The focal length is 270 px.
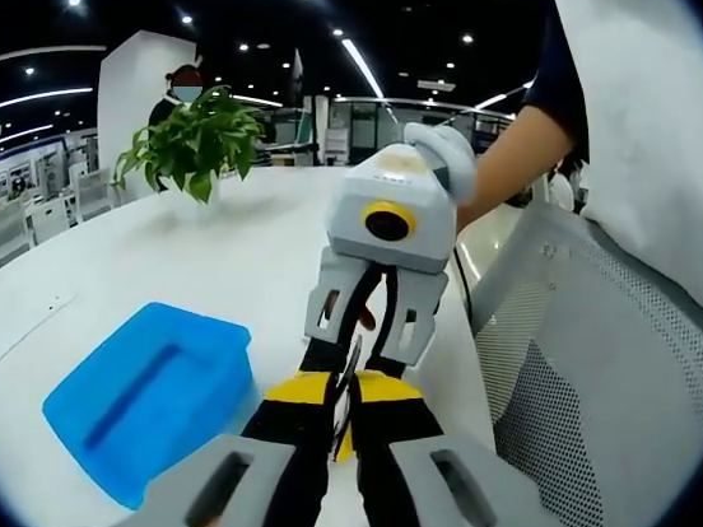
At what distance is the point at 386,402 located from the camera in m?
0.08

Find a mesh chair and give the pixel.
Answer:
(563, 365)

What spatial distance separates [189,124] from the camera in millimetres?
478

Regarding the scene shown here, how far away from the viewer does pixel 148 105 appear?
2020mm

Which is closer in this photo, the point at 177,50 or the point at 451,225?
the point at 451,225

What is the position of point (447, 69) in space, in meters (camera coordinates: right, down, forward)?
(1.884, -3.656, 3.899)

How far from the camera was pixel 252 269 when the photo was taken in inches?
15.47

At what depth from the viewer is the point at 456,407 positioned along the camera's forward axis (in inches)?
7.42

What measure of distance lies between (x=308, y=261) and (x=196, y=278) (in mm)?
179

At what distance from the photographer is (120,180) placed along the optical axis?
425 millimetres

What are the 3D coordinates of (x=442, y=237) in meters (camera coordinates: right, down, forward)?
(0.050, -0.014, 0.141)

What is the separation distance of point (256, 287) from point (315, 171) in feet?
4.38

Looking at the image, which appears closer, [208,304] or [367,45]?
[208,304]

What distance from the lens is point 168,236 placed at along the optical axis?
19.99 inches

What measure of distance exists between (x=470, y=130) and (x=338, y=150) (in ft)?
9.55

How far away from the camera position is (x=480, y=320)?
1.006 feet

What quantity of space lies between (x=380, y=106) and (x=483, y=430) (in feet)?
18.87

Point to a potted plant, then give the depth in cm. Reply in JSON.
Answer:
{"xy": [195, 143], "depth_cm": 43.9}

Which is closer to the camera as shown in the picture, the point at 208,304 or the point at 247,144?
the point at 208,304
